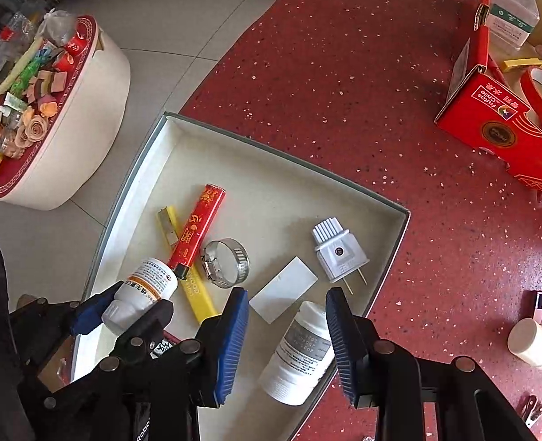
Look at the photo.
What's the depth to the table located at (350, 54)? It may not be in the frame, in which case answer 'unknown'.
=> 0.23 m
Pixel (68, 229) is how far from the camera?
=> 0.94 m
